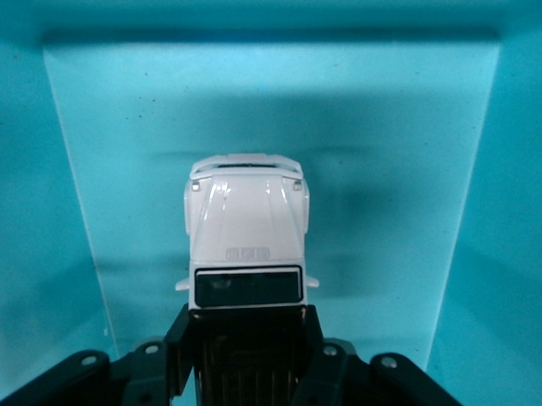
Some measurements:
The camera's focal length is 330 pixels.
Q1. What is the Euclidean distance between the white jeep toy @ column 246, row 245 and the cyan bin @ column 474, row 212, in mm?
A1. 133 millimeters

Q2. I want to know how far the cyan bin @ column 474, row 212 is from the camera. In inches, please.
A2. 7.0 inches

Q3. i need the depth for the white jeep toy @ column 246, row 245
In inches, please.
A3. 4.9 inches

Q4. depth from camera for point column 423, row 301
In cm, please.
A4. 21.2 centimeters

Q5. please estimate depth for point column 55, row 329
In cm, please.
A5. 16.4 centimeters

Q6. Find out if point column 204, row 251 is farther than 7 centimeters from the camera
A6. yes

